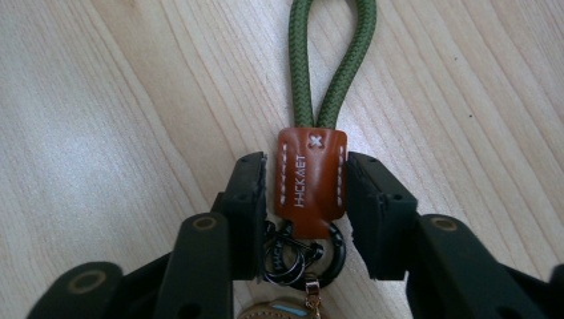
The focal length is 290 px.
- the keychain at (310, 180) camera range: 0.101 m
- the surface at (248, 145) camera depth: 0.112 m
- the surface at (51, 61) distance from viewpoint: 0.111 m
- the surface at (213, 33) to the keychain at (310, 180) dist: 0.069 m
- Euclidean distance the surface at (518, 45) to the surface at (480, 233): 0.078 m
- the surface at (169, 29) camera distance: 0.113 m
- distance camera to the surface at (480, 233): 0.114 m
